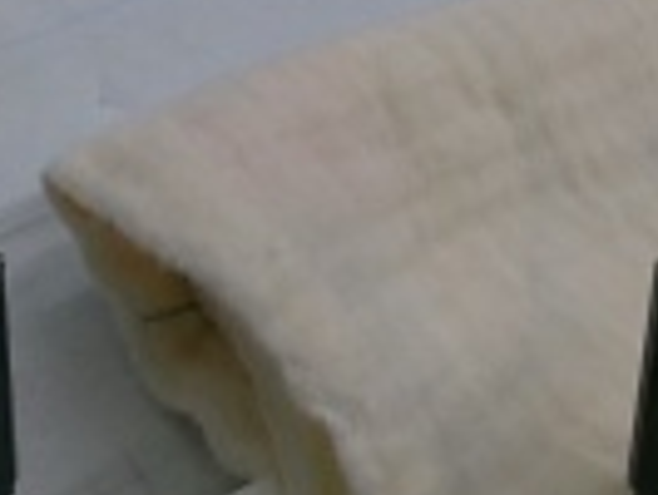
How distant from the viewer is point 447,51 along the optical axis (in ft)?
0.44

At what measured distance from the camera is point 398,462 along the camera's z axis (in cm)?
9.2

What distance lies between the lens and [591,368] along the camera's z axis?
0.378 ft

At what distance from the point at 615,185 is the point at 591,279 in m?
0.02

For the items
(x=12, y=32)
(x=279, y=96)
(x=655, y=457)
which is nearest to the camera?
(x=655, y=457)

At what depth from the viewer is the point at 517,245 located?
0.13m

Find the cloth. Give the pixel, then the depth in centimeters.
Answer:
(561, 304), 12.2 centimeters

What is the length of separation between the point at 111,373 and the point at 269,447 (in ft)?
0.09

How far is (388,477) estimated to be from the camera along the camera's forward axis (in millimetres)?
91

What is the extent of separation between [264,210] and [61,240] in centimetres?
3.0

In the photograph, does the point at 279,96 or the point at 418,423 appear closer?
the point at 418,423

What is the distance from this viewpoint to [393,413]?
0.10 metres

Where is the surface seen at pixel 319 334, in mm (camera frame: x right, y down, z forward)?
(-1, 8, 96)

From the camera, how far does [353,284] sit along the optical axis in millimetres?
111

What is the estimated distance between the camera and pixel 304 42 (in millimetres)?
154

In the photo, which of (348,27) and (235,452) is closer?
(235,452)

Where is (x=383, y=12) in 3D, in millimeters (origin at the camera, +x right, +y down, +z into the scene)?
(8, -35, 162)
